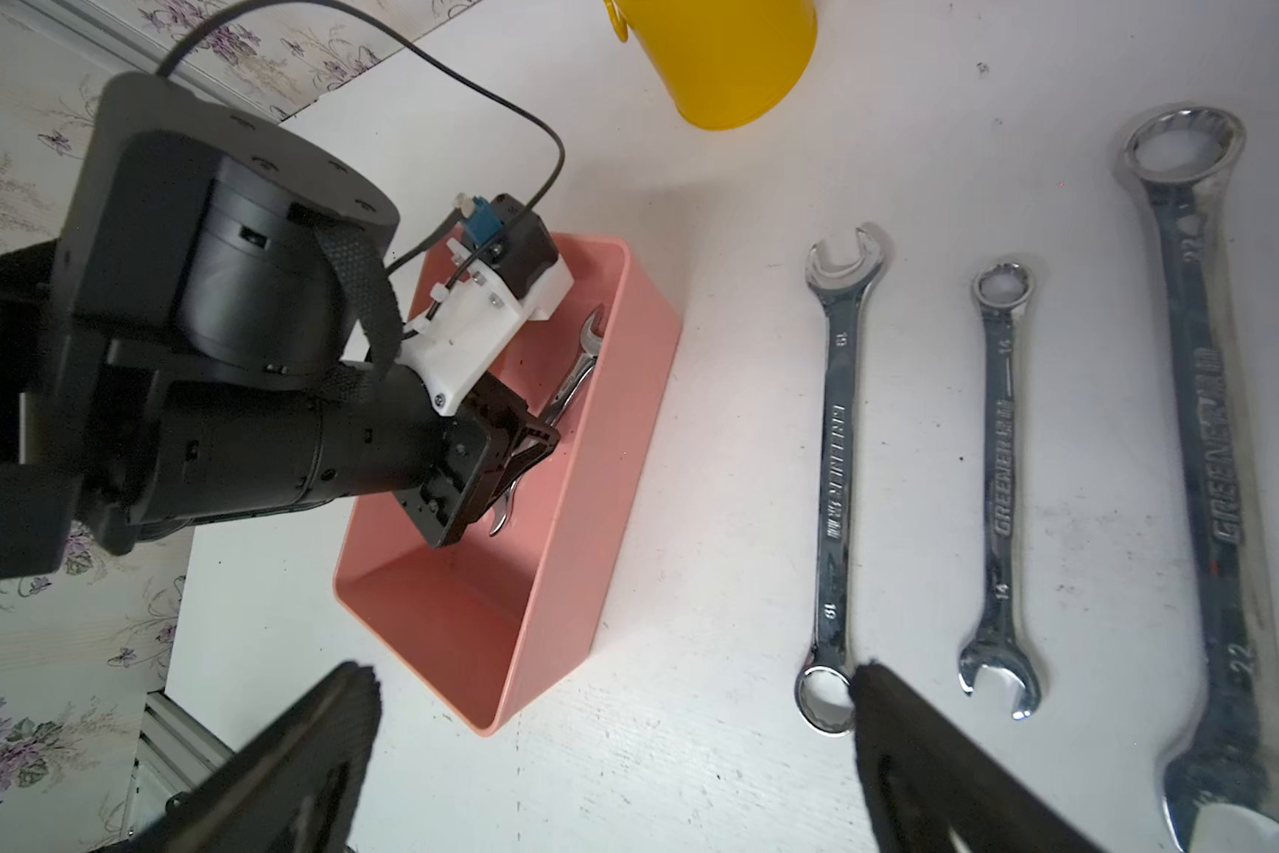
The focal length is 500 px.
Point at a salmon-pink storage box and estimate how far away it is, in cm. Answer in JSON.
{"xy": [451, 627], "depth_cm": 31.8}
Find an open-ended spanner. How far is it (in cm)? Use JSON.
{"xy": [1001, 286], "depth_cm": 22.6}
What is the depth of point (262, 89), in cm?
67.4
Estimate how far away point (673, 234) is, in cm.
32.1
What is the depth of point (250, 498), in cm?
17.9
